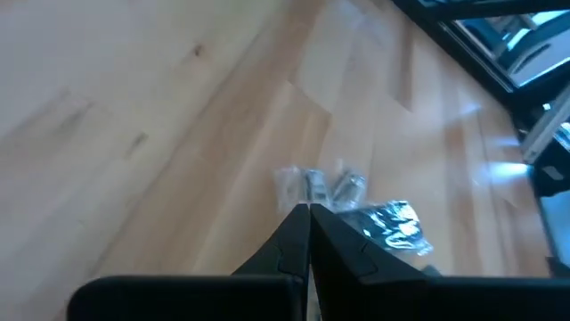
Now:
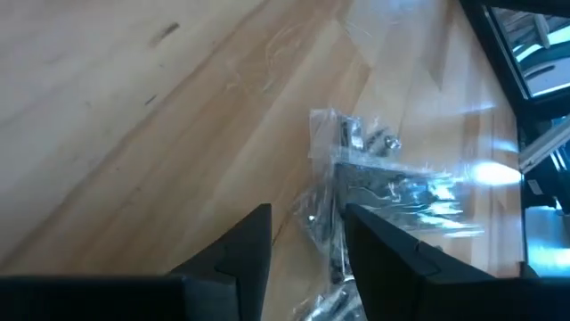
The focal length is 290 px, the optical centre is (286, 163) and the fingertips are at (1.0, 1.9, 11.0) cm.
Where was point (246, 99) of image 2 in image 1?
[213, 177]
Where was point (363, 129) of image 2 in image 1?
[328, 174]
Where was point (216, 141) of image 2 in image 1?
[191, 219]
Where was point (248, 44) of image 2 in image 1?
[208, 130]
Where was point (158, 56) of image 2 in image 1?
[133, 164]
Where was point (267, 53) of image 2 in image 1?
[227, 132]
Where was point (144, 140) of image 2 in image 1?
[128, 236]
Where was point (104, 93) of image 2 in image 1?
[91, 207]
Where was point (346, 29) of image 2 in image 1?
[300, 88]
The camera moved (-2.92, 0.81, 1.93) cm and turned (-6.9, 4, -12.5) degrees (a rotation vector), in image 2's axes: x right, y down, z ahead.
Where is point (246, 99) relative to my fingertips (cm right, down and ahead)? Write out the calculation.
Same point in image 1: (213, 177)
Lens distortion: small
Without the rotation = (213, 177) rotated by (6.9, -4, 12.5) degrees = (193, 123)
Shift in x = 193 − 246 = -53 px
Pixels from centre = 193 − 286 = -93 px
Depth = (focal length × move right − pixels from centre × move ahead) ÷ shift = (290 × (-2.92) − (-93) × 1.93) ÷ (-53) = (-846.8 − (-179.49)) ÷ (-53) = -667.31 ÷ (-53) = 12.6 cm
Right of the camera = (x − centre x) × depth ÷ focal length = (246 − 286) × 12.6 ÷ 290 = -1.7 cm
Down from the camera = (y − centre y) × depth ÷ focal length = (99 − 163) × 12.6 ÷ 290 = -2.8 cm
Offset = (right, down, depth) − fingertips = (-1.7, -2.8, 12.6) − (1.0, 1.9, 11.0) = (-2.7, -4.7, 1.6) cm
Between the fingers? no
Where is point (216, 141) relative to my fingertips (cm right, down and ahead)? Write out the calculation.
Same point in image 1: (191, 219)
Lens distortion: small
Without the rotation = (191, 219) rotated by (6.9, -4, 12.5) degrees = (163, 160)
Shift in x = 163 − 216 = -53 px
Pixels from centre = 163 − 286 = -123 px
Depth = (focal length × move right − pixels from centre × move ahead) ÷ shift = (290 × (-2.92) − (-123) × 1.93) ÷ (-53) = (-846.8 − (-237.39)) ÷ (-53) = -609.41 ÷ (-53) = 11.5 cm
Right of the camera = (x − centre x) × depth ÷ focal length = (216 − 286) × 11.5 ÷ 290 = -2.8 cm
Down from the camera = (y − centre y) × depth ÷ focal length = (141 − 163) × 11.5 ÷ 290 = -0.9 cm
Offset = (right, down, depth) − fingertips = (-2.8, -0.9, 11.5) − (1.0, 1.9, 11.0) = (-3.8, -2.8, 0.5) cm
Between the fingers? no
